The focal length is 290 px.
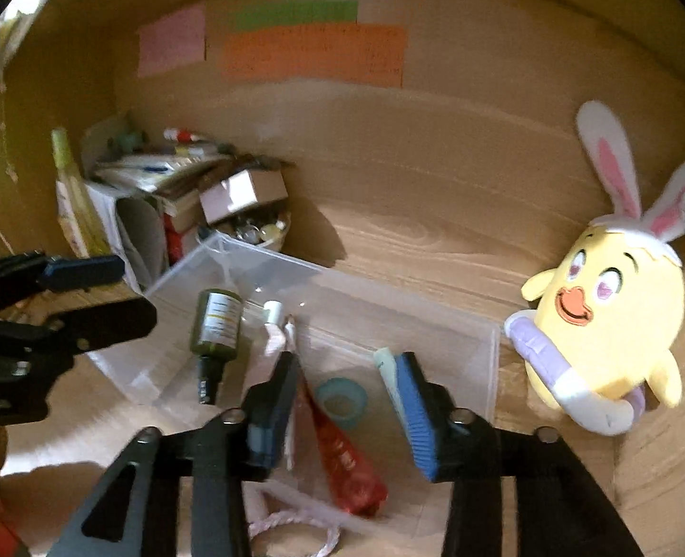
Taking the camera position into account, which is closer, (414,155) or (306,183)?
(414,155)

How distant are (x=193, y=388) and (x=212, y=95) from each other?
33.2 cm

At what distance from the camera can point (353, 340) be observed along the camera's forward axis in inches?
10.64

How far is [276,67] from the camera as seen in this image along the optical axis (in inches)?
9.90

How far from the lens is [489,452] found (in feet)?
0.194

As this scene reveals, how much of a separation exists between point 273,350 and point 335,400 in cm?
6.9

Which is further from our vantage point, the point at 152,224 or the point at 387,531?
the point at 152,224

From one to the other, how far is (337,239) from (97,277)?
0.886ft

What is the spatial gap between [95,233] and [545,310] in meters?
0.495

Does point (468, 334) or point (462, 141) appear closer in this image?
point (468, 334)

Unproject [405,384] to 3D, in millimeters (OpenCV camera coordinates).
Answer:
(23, 39, 103)

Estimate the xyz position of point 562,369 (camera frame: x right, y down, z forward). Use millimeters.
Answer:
(158, 63, 160)

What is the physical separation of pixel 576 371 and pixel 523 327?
64mm

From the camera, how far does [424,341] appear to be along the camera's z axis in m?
0.238

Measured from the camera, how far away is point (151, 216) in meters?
0.269

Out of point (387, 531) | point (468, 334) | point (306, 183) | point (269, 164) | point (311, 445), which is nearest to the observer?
point (387, 531)

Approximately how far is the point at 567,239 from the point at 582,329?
13.2cm

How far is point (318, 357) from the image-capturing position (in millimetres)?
257

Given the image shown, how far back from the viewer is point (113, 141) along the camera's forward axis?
31.5cm

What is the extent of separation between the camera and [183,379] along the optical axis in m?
0.224

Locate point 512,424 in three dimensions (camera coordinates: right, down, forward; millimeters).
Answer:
(150, 128, 205)

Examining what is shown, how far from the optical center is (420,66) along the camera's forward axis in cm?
21.2

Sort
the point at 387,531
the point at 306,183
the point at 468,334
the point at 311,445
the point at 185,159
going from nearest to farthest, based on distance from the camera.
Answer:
1. the point at 387,531
2. the point at 311,445
3. the point at 468,334
4. the point at 185,159
5. the point at 306,183
